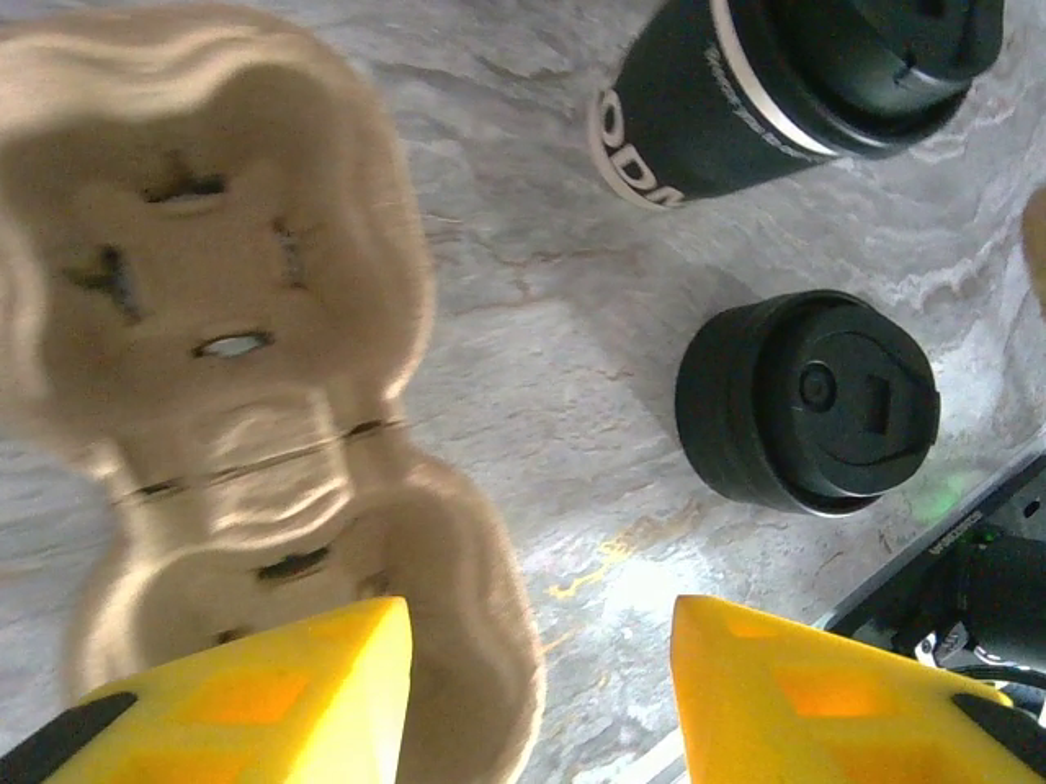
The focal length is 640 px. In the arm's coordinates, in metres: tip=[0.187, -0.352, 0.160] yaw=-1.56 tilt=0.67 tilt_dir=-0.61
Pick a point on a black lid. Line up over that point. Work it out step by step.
Black lid: pixel (809, 400)
Going straight down, the gripper lands at: (397, 544)
Gap right in the picture ≈ 0.145 m
Gap up in the picture ≈ 0.043 m
Picture right, in the arm's axes = (cos(yaw), sin(yaw)) = (cos(-1.56), sin(-1.56)) = (0.011, -1.000)
Picture up, in the arm's axes = (-sin(yaw), cos(yaw)) = (1.000, 0.011)
Move = gap right * picture right + gap up * picture up = 0.145 * (0.011, -1.000) + 0.043 * (1.000, 0.011) = (0.045, -0.145) m
Goal = tip + move = (0.187, -0.352) + (0.045, -0.145) = (0.232, -0.497) m
Length of the move = sqrt(0.045^2 + (-0.145)^2) = 0.152 m
Lined up to begin with (within 0.02 m)? 0.152 >= 0.02, so no
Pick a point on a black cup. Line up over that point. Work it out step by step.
Black cup: pixel (768, 84)
Going straight down, the gripper lands at: (397, 544)
Gap right in the picture ≈ 0.081 m
Gap up in the picture ≈ 0.121 m
Picture right, in the arm's axes = (cos(yaw), sin(yaw)) = (cos(-1.56), sin(-1.56)) = (0.011, -1.000)
Picture up, in the arm's axes = (-sin(yaw), cos(yaw)) = (1.000, 0.011)
Move = gap right * picture right + gap up * picture up = 0.081 * (0.011, -1.000) + 0.121 * (1.000, 0.011) = (0.122, -0.080) m
Goal = tip + move = (0.187, -0.352) + (0.122, -0.080) = (0.309, -0.432) m
Length of the move = sqrt(0.122^2 + (-0.080)^2) = 0.146 m
Lined up to begin with (within 0.02 m)? 0.146 >= 0.02, so no
